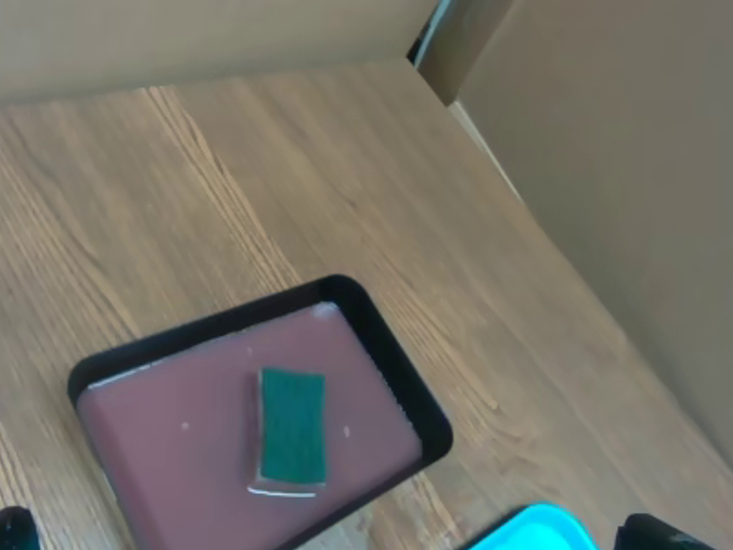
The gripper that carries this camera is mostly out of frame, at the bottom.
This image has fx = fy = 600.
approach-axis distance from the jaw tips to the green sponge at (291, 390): 337 millimeters
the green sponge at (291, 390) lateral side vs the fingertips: left
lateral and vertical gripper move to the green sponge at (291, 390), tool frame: 29 millimeters to the left, 181 millimeters down
